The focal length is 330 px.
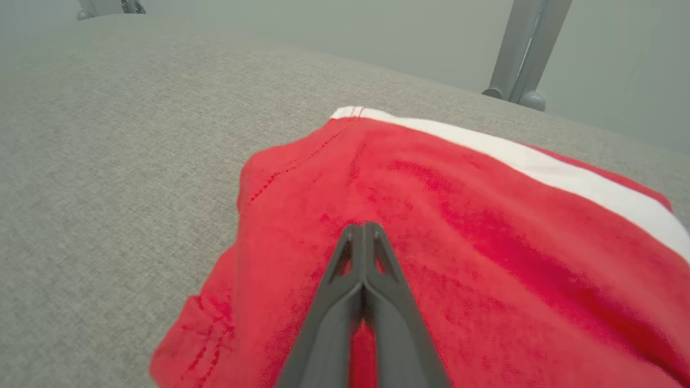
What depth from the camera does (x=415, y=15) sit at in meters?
0.535

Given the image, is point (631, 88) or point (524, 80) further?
point (524, 80)

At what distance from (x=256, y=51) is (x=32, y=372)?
11.55 inches

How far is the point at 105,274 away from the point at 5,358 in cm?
4.4

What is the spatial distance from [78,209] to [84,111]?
111 millimetres

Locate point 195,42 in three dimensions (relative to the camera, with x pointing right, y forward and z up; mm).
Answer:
(-151, 344, 153)

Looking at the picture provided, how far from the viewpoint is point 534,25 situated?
18.13 inches

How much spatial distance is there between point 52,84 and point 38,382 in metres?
0.269

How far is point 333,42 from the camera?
65.2cm

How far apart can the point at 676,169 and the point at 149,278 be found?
1.000ft

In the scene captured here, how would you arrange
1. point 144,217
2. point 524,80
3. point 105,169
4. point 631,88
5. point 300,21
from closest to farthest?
point 144,217 < point 105,169 < point 631,88 < point 524,80 < point 300,21

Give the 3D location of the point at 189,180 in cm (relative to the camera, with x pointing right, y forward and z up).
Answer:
(-8.5, 18.5, 0.7)

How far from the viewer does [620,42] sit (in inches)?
16.38

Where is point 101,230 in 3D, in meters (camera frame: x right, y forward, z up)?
(-0.118, 0.161, -0.018)

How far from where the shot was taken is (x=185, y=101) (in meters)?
0.248

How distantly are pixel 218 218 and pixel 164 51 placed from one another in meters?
0.249

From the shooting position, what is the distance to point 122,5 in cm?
90.8

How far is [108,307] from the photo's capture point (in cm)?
13.1

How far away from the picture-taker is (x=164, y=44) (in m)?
0.339

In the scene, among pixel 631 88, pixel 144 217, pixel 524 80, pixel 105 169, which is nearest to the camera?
pixel 144 217

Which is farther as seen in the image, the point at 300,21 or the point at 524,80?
the point at 300,21

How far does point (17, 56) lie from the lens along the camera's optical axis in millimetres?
338

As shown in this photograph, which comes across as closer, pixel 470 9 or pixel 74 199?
pixel 74 199
